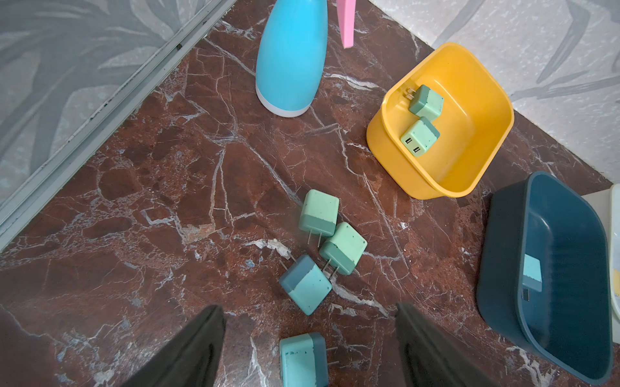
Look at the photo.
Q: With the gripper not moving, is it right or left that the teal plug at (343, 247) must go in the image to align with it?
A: left
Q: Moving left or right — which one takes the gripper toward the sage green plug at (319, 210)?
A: right
